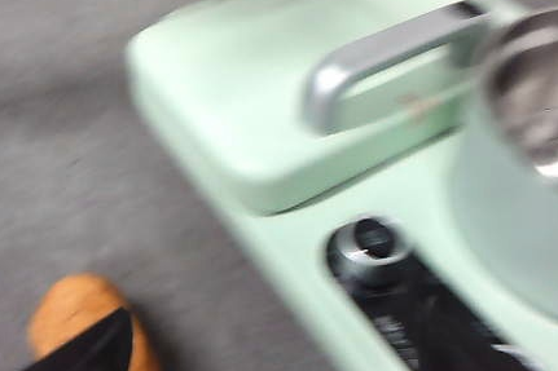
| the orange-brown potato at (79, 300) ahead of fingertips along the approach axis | 6.1in |
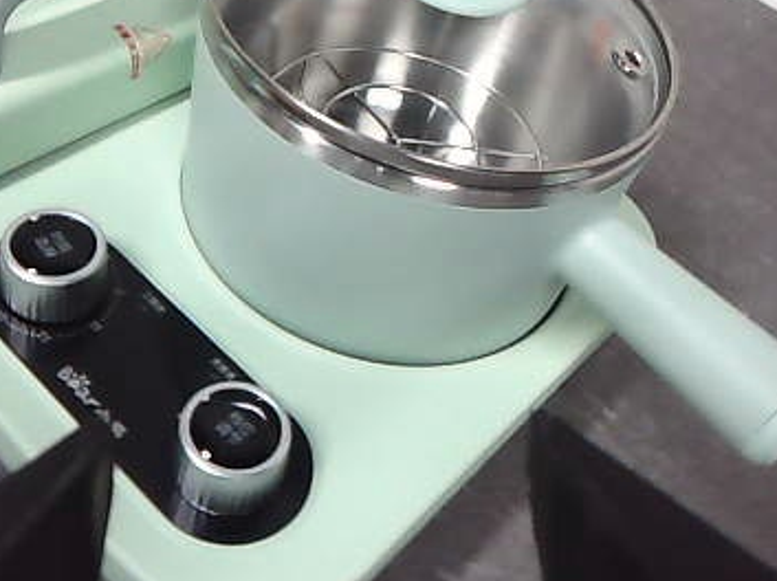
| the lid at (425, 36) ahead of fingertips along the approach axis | 9.6in |
